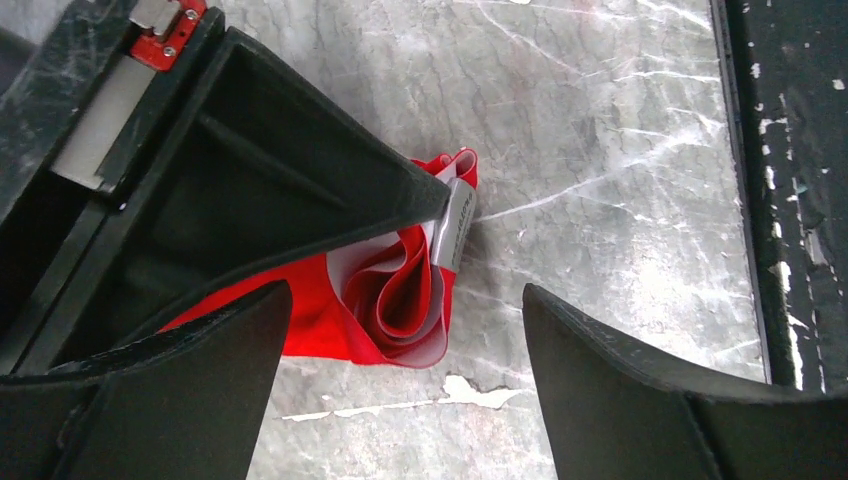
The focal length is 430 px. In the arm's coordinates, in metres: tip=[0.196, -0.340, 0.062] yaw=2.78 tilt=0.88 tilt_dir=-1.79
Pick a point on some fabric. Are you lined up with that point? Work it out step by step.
Fabric: pixel (372, 297)
Going straight down, the gripper lands at: (409, 290)
Offset right in the image ≈ -0.014 m
Offset up in the image ≈ -0.003 m
Image right, in the arm's axes = (cos(yaw), sin(yaw)) = (cos(2.78), sin(2.78)) = (-0.935, 0.354)
Image up, in the arm's axes = (-sin(yaw), cos(yaw)) = (-0.354, -0.935)
Move = offset right × image right + offset up × image up = -0.014 × (-0.935, 0.354) + (-0.003) × (-0.354, -0.935) = (0.014, -0.002) m
New position = tip + move = (0.196, -0.340) + (0.014, -0.002) = (0.210, -0.342) m
Length of the move = √(0.014² + (-0.002)²) = 0.014 m
Lined up (within 0.02 m)? 0.014 < 0.02, so yes
